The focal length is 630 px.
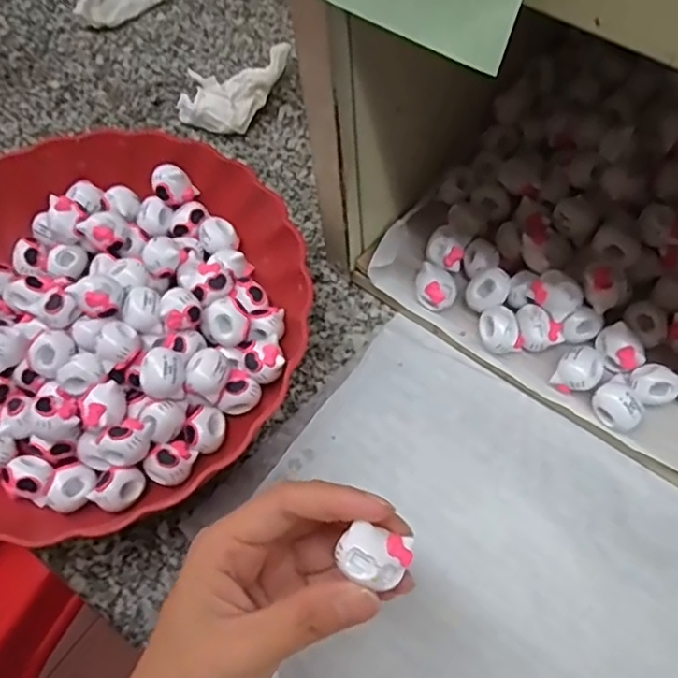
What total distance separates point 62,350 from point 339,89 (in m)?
0.203

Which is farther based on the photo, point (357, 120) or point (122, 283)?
point (122, 283)

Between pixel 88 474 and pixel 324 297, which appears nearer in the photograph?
pixel 88 474

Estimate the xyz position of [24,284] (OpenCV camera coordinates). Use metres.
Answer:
(-0.178, -0.030, 0.367)

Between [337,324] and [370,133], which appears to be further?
[337,324]

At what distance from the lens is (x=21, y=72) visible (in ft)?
1.737

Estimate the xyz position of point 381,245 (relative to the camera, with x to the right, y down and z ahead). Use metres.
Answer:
(0.025, -0.055, 0.371)

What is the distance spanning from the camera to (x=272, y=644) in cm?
21.2

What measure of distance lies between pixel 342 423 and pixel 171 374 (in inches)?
3.72

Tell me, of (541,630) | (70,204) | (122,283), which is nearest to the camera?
(541,630)

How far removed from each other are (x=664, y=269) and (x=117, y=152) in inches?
13.51

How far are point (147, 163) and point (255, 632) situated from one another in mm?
312

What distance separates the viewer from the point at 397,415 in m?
0.348

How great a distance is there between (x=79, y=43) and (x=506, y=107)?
0.365 metres

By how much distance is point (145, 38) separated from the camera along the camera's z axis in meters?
0.534

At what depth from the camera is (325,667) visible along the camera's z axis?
0.954 feet

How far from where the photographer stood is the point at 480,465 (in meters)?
0.332

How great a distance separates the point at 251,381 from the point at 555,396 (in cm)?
16.5

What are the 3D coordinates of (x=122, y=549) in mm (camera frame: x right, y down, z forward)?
(-113, 110, 328)

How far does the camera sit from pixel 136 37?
534 mm

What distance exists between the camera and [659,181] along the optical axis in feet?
1.176

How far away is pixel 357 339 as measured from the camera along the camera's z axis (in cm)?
37.6

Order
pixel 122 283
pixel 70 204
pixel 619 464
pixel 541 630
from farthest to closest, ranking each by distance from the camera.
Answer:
pixel 70 204
pixel 122 283
pixel 619 464
pixel 541 630
